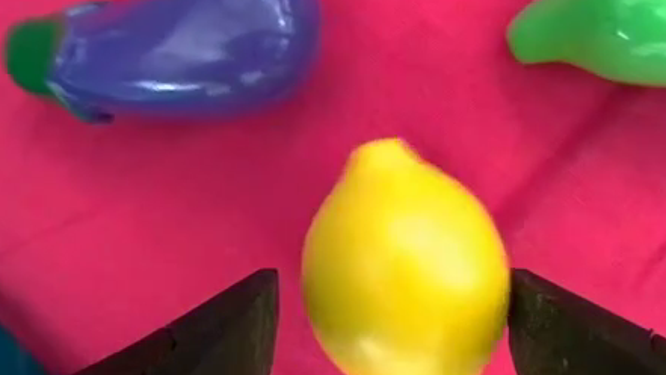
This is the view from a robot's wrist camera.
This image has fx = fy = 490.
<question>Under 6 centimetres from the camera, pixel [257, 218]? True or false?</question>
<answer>False.</answer>
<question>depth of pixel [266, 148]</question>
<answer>Around 12.5 centimetres.</answer>
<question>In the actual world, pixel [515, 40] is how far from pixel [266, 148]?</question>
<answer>Around 6.4 centimetres.</answer>
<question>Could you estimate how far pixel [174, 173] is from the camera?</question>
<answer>Around 12.9 centimetres.</answer>
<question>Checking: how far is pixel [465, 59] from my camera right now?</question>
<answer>Around 11.6 centimetres.</answer>
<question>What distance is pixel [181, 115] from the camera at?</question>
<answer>Around 10.9 centimetres.</answer>
